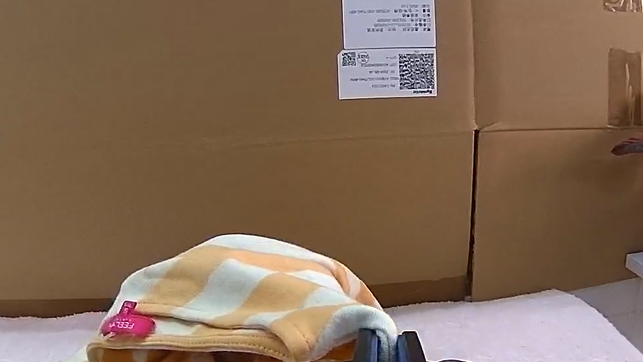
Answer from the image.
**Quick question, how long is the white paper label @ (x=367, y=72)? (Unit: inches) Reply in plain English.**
Probably 3.0 inches.

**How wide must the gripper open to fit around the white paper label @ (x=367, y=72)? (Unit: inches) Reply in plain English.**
I'd say 1.5 inches.

